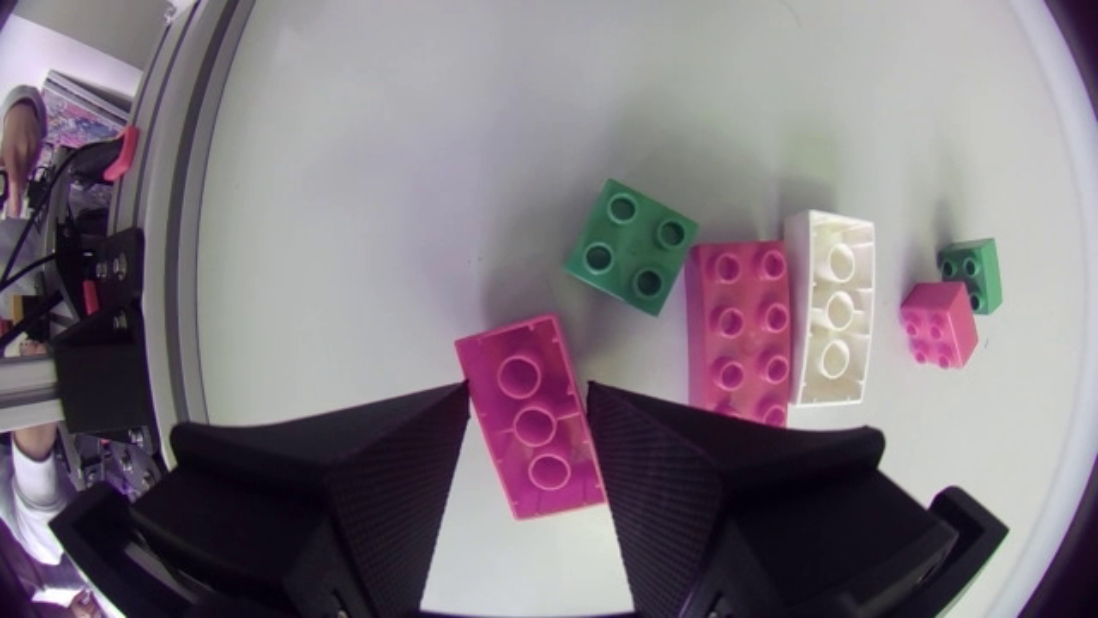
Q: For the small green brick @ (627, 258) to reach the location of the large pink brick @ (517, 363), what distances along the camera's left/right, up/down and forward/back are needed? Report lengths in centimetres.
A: left: 3.3 cm, down: 3.5 cm, forward: 2.6 cm
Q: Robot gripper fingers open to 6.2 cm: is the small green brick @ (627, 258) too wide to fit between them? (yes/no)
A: no
